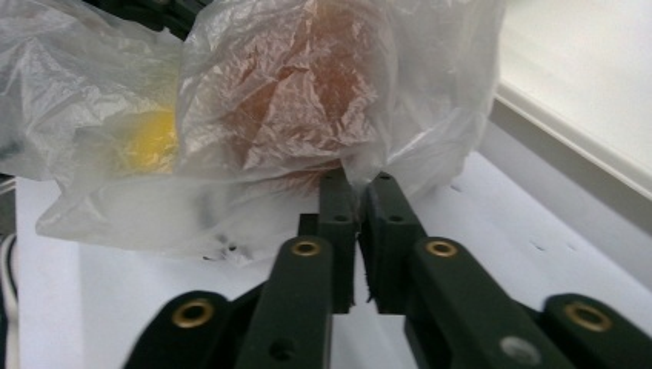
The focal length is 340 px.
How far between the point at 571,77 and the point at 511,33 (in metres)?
0.043

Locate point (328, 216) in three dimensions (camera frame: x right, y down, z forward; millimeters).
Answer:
(1, 8, 82)

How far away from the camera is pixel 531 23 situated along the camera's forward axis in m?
0.185

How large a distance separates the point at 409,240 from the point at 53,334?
0.451ft

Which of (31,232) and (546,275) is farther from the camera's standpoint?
(31,232)

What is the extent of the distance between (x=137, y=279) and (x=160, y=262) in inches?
0.61

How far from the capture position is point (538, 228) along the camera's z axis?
12.2 centimetres

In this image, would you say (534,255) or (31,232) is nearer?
(534,255)

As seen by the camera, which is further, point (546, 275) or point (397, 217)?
point (546, 275)

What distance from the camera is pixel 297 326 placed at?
0.052 m

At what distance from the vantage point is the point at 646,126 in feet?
0.456

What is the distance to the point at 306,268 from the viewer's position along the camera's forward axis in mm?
66

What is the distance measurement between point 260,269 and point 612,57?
19.3 cm

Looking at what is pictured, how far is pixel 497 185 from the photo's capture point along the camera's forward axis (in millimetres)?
134

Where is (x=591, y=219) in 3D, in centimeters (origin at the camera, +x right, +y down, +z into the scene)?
(9.7, 1.3, 12.1)

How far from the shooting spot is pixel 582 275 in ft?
0.365

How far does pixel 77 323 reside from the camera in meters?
0.126
